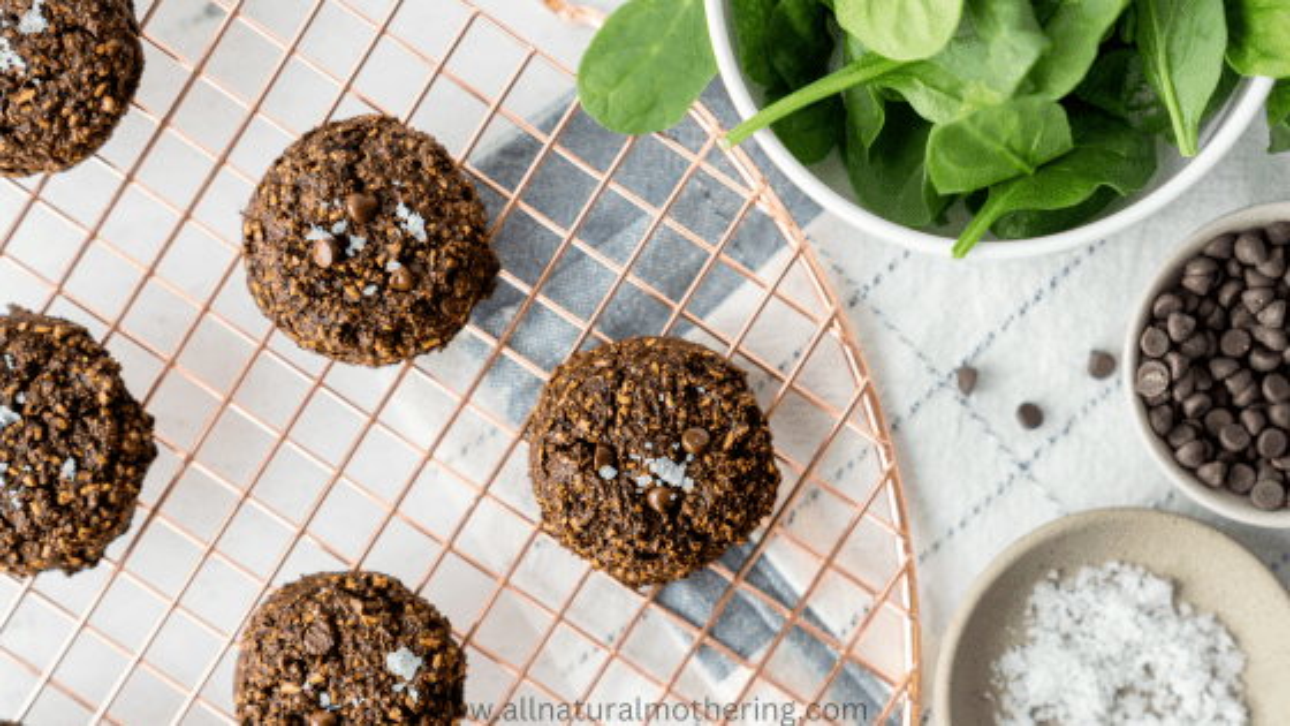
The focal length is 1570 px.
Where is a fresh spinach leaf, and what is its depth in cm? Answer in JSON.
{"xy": [1072, 174], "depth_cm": 33.3}
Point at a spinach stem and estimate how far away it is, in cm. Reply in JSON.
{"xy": [814, 95], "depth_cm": 32.9}
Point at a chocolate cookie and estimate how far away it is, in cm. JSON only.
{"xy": [367, 243], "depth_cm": 39.7}
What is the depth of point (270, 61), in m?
0.459
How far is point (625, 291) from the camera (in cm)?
45.8
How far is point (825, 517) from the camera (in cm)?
45.8
